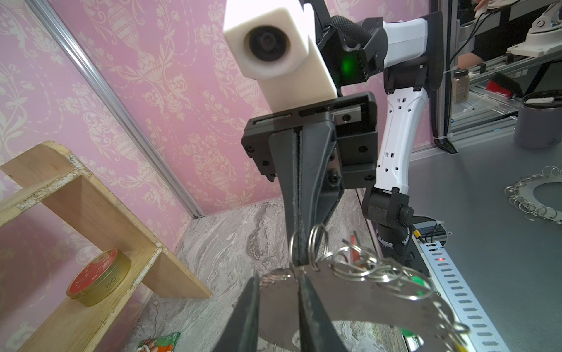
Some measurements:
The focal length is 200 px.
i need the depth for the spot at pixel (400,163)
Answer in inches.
15.0 in
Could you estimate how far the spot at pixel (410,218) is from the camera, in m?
0.382 m
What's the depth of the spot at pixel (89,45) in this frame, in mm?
618 mm
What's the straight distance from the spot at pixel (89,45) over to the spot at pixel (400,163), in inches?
36.8 in
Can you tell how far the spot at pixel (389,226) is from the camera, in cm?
42.2 cm
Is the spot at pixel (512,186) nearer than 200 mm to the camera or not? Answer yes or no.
no
